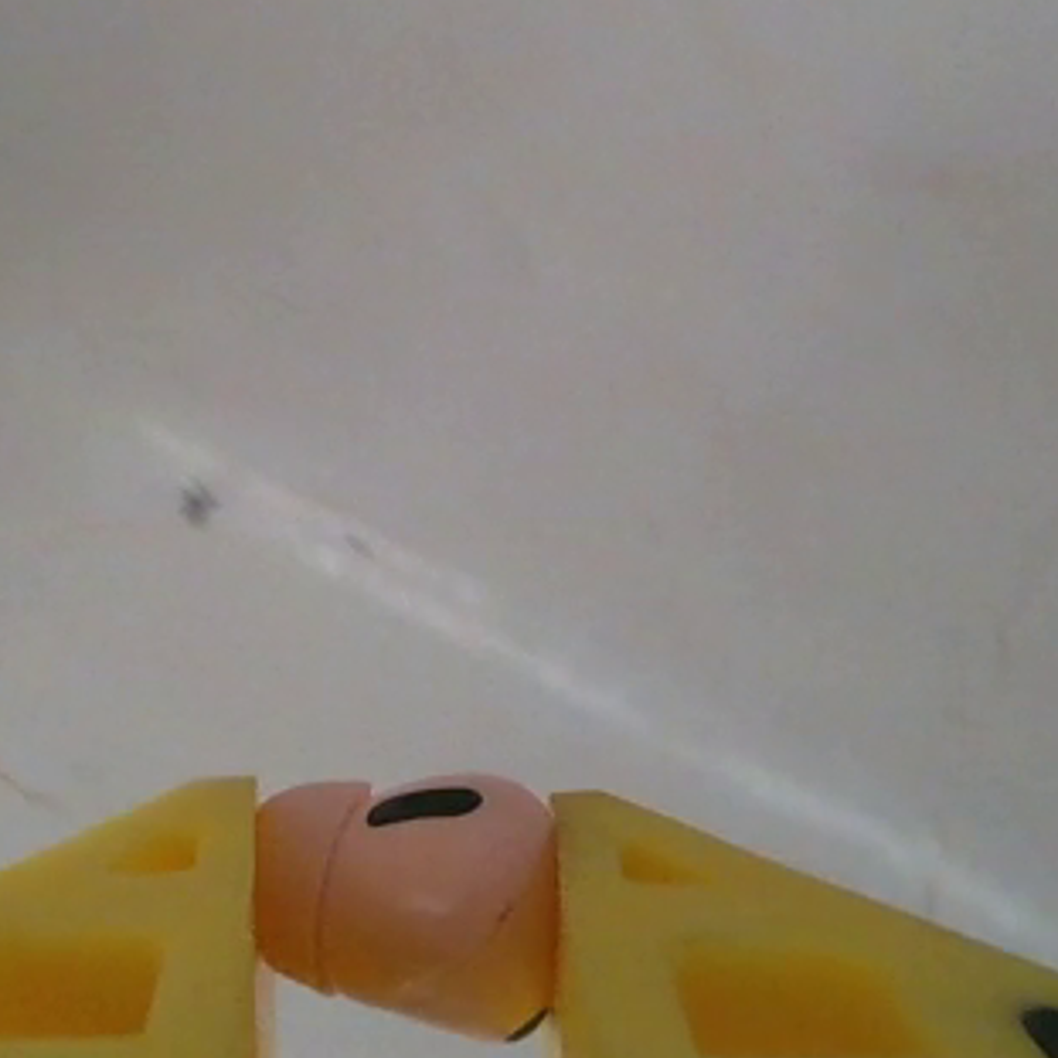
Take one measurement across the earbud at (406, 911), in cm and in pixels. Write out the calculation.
Actual span ≈ 1.3 cm
Opposite edges: (406, 787), (406, 1012)
Span in the image = 1012 − 787 = 225 px
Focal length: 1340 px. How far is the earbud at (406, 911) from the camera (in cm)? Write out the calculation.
Depth = focal length × actual span / span in the image = 1340 × 1.3 / 225 = 7.7 cm
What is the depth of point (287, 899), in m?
0.081
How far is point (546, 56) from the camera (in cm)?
17.4
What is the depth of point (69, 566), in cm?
21.6
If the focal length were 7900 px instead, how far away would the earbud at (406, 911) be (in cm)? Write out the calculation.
Depth = focal length × actual span / span in the image = 7900 × 1.3 / 225 = 45.6 cm
